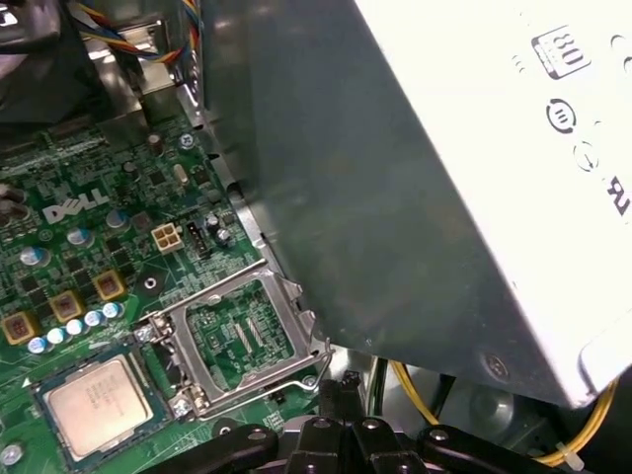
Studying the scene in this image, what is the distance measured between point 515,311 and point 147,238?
6.41 inches

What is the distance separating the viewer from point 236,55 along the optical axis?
0.121 metres

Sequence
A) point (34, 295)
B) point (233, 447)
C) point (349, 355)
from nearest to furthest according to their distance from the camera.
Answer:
point (233, 447) < point (34, 295) < point (349, 355)

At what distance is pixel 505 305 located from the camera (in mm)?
62

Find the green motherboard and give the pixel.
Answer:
[90,247]

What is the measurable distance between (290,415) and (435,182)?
0.153 m

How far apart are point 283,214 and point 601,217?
4.23 inches

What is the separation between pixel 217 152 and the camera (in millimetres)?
207

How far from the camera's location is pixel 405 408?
0.208m

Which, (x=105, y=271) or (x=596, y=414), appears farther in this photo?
(x=105, y=271)

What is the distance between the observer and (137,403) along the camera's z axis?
6.44 inches

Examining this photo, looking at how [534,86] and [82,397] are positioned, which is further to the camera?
[82,397]

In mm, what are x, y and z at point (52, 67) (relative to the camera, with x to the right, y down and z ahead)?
(-78, -52, 116)

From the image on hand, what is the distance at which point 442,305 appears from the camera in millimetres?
79

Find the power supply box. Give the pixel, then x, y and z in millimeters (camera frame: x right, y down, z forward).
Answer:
[494, 147], at (29, -15, 63)

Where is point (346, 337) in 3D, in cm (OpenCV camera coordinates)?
(1.2, 3.7, 15.4)

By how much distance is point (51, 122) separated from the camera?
130 mm

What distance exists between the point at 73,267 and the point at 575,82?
7.39 inches

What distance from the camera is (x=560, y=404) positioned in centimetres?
6.1

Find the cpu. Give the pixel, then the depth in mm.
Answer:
(96,405), 159 mm
